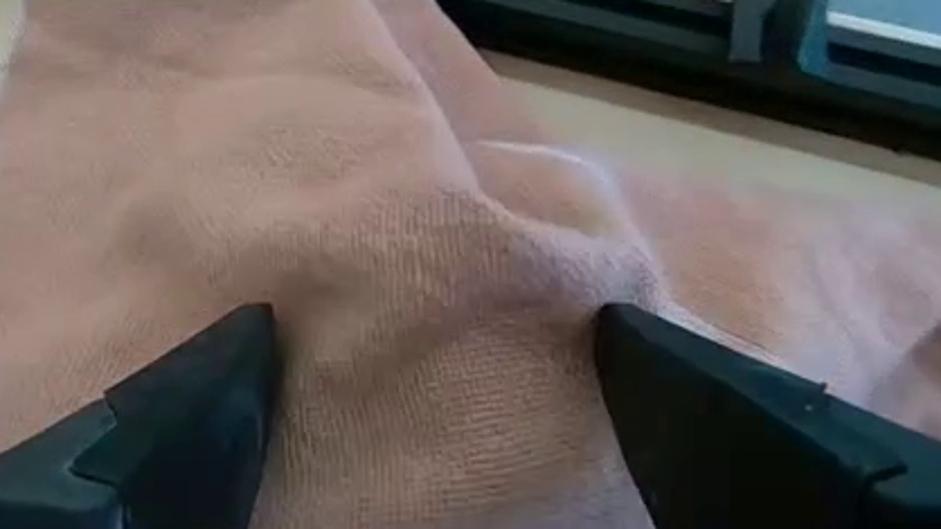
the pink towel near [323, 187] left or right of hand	left
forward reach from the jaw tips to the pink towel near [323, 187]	0.6 in
